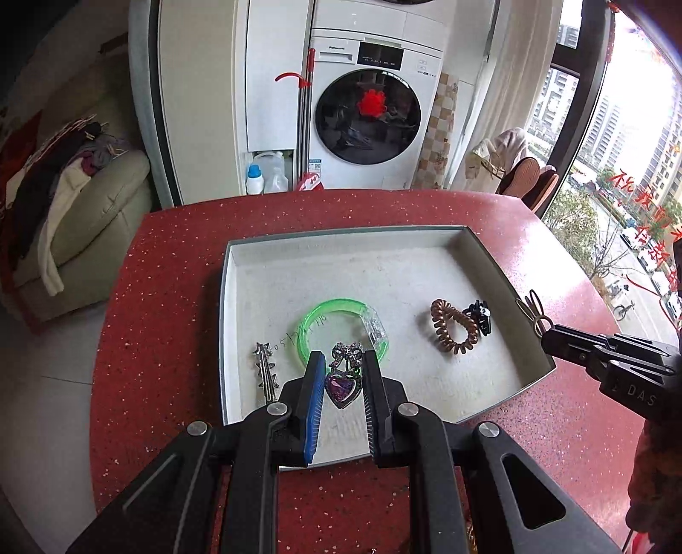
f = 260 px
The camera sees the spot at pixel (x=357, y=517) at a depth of 0.138m.
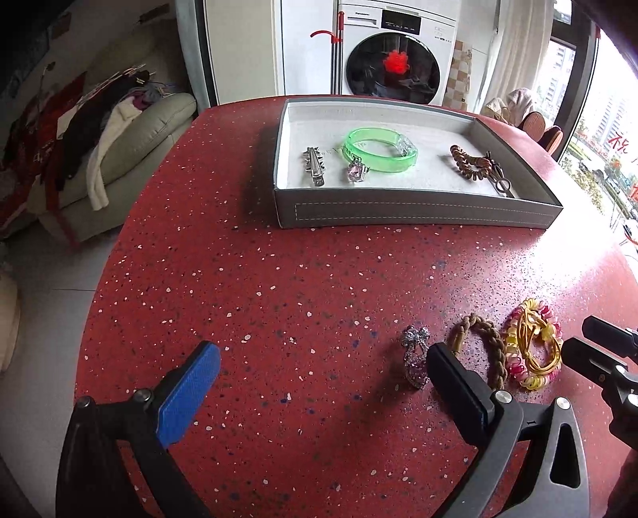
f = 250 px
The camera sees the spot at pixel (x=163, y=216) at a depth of 0.190m.
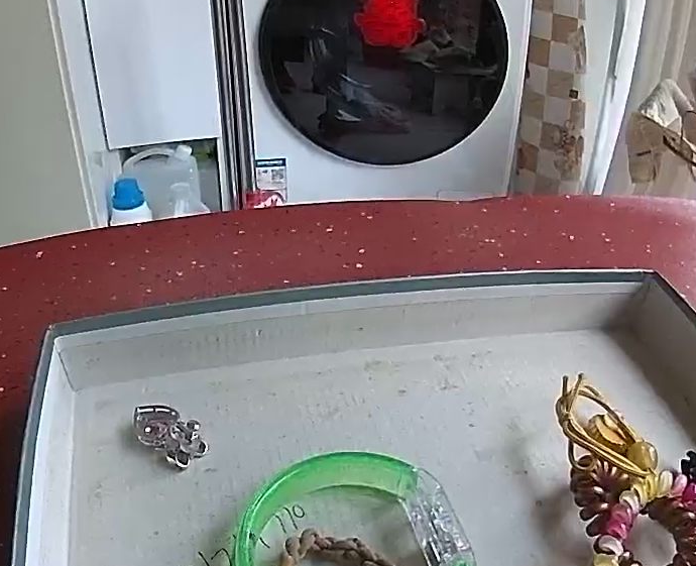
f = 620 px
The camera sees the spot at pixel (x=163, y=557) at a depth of 0.179m.
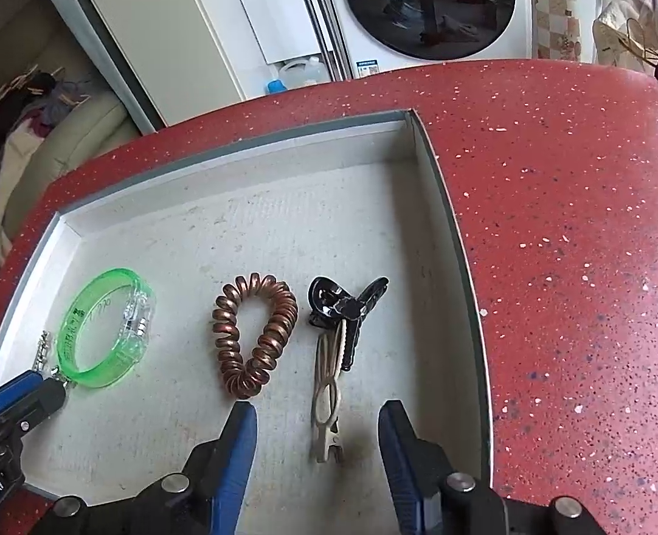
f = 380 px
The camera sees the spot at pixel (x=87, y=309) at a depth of 0.208m.
